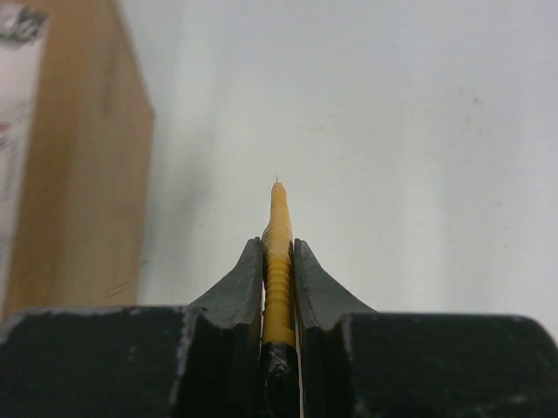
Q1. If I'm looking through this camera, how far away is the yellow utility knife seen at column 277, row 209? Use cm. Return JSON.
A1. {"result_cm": 16.4}

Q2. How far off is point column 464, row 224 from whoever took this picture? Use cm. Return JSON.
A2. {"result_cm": 38.5}

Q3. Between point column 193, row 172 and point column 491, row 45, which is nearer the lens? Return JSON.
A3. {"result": "point column 193, row 172"}

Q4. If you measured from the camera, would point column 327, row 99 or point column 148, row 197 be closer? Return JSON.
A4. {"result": "point column 148, row 197"}

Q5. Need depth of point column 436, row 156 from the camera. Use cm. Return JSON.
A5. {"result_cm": 38.8}

